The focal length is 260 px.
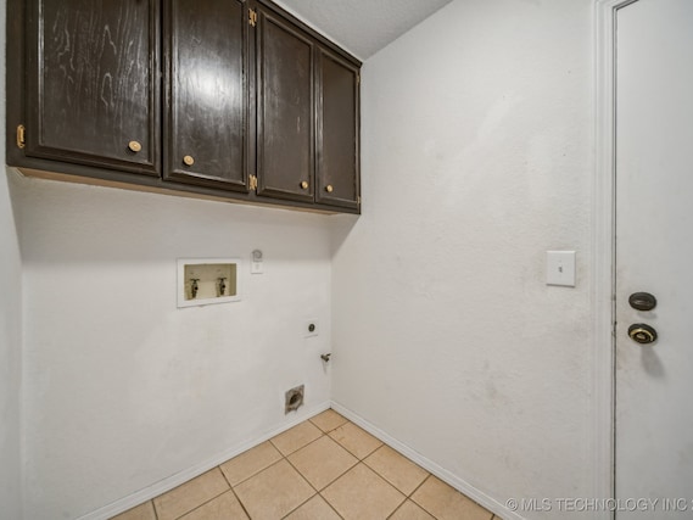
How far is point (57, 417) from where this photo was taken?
992mm

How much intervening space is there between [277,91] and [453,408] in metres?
1.83

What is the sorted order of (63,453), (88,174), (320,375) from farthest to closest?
1. (320,375)
2. (63,453)
3. (88,174)

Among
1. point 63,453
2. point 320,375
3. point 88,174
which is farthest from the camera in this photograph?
point 320,375

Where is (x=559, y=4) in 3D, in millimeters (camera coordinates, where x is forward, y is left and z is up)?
(1026, -816, 983)

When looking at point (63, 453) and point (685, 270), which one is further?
point (63, 453)

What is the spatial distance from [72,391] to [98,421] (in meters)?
0.18

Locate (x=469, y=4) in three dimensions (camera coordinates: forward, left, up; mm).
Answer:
(1254, -581, 1218)

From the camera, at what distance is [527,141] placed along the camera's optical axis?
1100 millimetres

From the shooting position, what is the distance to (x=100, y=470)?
1078mm

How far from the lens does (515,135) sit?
1.13 metres

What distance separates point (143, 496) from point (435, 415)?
1.46m

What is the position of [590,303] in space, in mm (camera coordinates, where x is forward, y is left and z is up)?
(984, -891, -162)

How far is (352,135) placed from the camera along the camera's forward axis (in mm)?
1673

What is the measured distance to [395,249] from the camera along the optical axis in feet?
5.12

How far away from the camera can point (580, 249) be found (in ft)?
3.28

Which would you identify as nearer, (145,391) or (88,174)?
(88,174)

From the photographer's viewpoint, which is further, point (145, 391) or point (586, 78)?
point (145, 391)

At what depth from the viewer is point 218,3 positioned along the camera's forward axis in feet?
3.58

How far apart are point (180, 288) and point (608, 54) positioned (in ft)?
6.49

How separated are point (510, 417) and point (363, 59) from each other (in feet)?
7.07

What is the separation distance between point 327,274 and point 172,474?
1376mm

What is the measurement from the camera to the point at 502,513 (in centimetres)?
117
